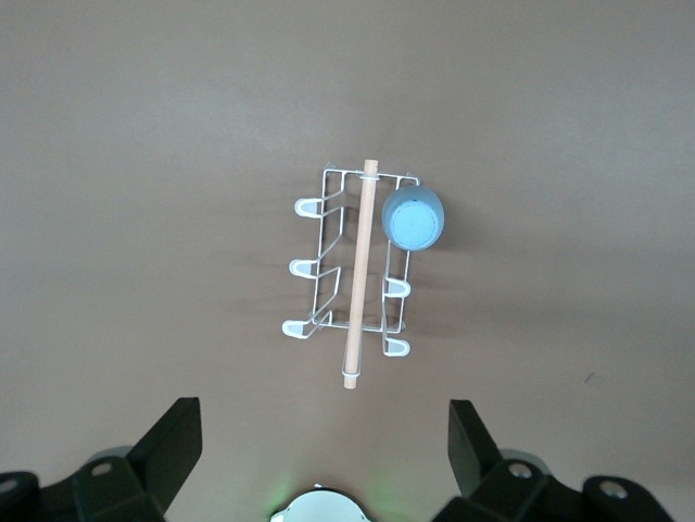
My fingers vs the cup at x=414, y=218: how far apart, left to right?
Right: 7.6 centimetres.
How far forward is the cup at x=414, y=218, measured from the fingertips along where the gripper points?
28.6 centimetres.
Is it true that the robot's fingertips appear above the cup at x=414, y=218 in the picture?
No.
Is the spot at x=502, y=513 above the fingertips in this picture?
No.
